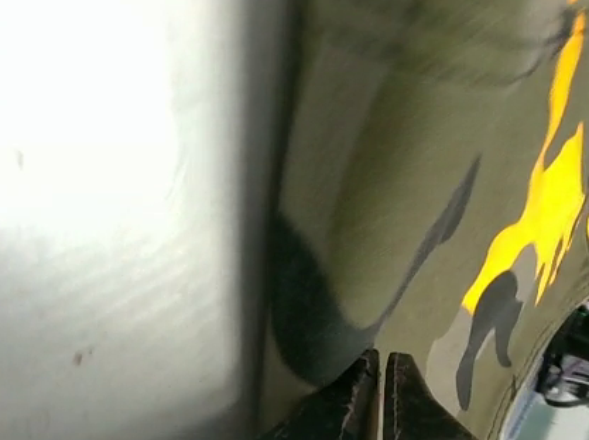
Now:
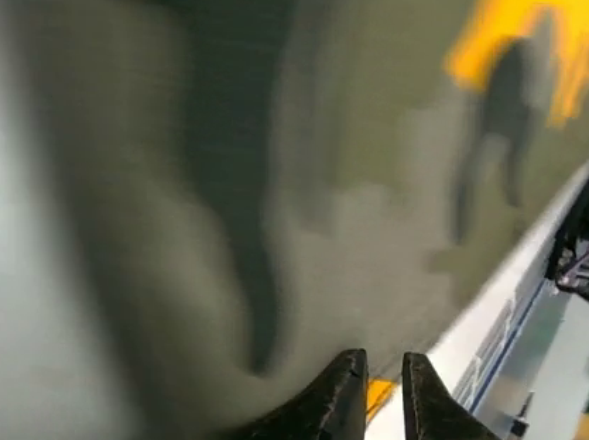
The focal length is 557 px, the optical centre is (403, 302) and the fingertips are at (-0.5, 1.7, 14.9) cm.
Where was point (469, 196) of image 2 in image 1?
[471, 374]
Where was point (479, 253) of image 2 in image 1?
[482, 407]
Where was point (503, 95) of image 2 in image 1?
[495, 305]
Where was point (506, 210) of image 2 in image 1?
[500, 370]
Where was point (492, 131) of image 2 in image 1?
[487, 327]
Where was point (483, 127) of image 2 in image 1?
[481, 328]
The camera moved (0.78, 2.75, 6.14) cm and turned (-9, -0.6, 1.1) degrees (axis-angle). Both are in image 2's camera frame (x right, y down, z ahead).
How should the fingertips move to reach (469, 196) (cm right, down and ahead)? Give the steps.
In image 1: (471, 374)
Lens distortion: small
Without the rotation = (471, 374) rotated by (9, 0.6, -1.1) degrees = (477, 285)
Disparity in y = 285 - 196 = 89 px
Pixels from centre = 285 - 302 = -17 px
Depth = (focal length * move down - pixels from centre * move ahead) / disparity = (557 * 2.75 - (-17) * 6.14) / 89 = (1531.75 - (-104.38)) / 89 = 1636.13 / 89 = 18.4 cm
Right of the camera = (x - centre x) * depth / focal length = (469 - 403) * 18.4 / 557 = 2.2 cm
Down from the camera = (y - centre y) * depth / focal length = (196 - 302) * 18.4 / 557 = -3.5 cm
From the fingertips = (right, down, depth) - fingertips = (2.2, -3.5, 18.4) - (-0.5, 1.7, 14.9) = (2.7, -5.2, 3.5) cm
Between the fingers? no
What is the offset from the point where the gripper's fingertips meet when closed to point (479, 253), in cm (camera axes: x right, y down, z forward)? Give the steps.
In image 1: (482, 407)
Lens distortion: small
Without the rotation = (482, 407) rotated by (9, 0.6, -1.1) degrees = (488, 317)
Disparity in y = 317 - 253 = 64 px
Pixels from centre = 317 - 302 = 15 px
Depth = (focal length * move down - pixels from centre * move ahead) / disparity = (557 * 2.75 - 15 * 6.14) / 64 = (1531.75 - 92.1) / 64 = 1439.65 / 64 = 22.5 cm
Right of the camera = (x - centre x) * depth / focal length = (479 - 403) * 22.5 / 557 = 3.1 cm
Down from the camera = (y - centre y) * depth / focal length = (253 - 302) * 22.5 / 557 = -2.0 cm
From the fingertips = (right, down, depth) - fingertips = (3.1, -2.0, 22.5) - (-0.5, 1.7, 14.9) = (3.6, -3.7, 7.6) cm
Between the fingers? no
